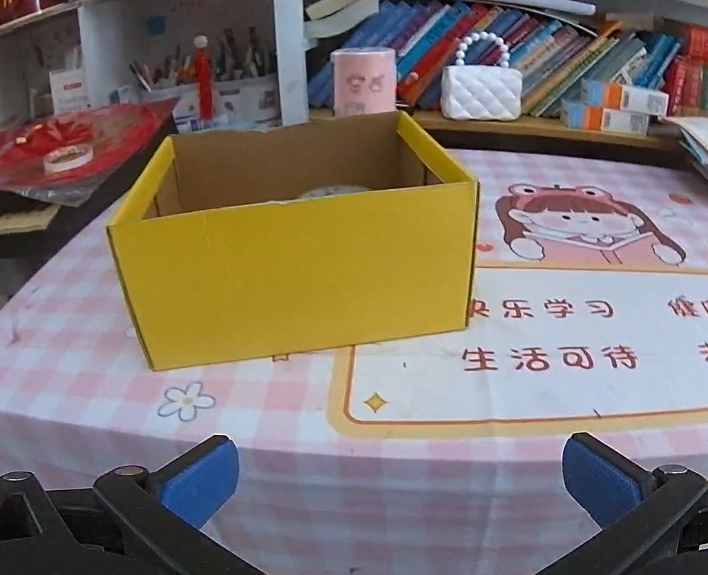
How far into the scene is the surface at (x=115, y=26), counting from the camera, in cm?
87.0 centimetres
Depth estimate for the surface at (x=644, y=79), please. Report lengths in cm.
74.1 centimetres
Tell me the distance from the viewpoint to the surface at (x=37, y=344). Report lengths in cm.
39.1 centimetres
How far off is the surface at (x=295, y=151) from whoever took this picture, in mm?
500 millimetres
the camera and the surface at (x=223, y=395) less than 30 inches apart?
yes
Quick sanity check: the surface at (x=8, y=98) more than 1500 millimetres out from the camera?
no
